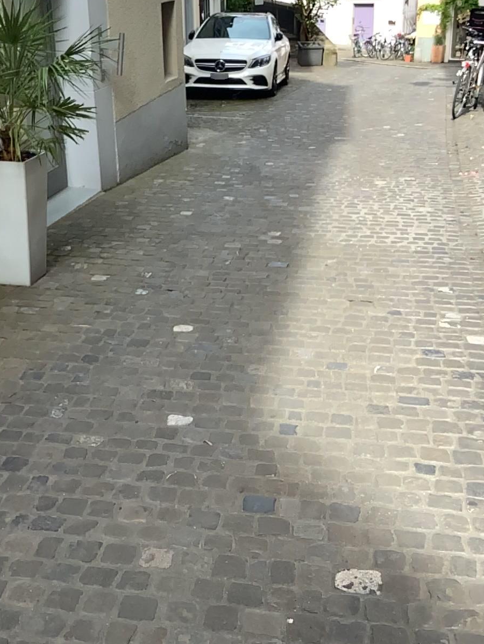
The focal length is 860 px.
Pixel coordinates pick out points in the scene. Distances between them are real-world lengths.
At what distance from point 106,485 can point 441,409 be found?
1310 millimetres

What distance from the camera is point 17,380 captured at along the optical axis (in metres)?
3.49

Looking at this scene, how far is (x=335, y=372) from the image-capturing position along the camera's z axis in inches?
143

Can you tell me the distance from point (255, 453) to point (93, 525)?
25.9 inches

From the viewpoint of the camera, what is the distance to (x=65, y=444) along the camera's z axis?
3.02 meters

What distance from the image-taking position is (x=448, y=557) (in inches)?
97.9

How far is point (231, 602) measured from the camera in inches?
90.2

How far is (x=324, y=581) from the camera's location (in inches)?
93.6

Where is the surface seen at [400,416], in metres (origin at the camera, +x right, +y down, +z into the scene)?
(0.58, 0.35, 3.26)

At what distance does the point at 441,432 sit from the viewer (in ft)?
10.3

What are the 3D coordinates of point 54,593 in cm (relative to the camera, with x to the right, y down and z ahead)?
(-49, 71, 229)

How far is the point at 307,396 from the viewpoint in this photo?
341 cm

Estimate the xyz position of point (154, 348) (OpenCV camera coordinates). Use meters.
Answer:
(-0.39, 0.12, 3.83)

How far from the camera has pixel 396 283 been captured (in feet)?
15.2
